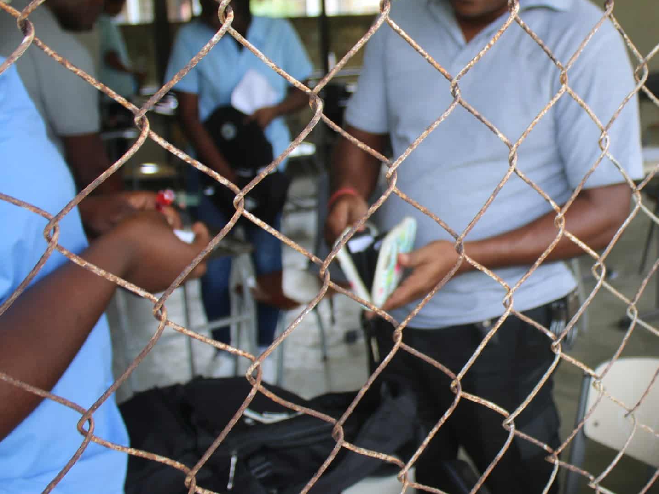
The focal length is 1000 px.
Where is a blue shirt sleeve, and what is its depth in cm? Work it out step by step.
Pixel: (605, 106)
Edge pixels: (598, 185), (605, 21)
Size in the image = sqrt((605 - 598)**2 + (185 - 21)**2) = 164 px
True size ~ 28.7 cm
Distance = focal length * true size / size in the image = 1000 * 28.7 / 164 = 175.0 cm
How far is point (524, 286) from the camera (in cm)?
181.7
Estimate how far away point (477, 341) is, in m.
1.81
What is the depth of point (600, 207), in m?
1.76
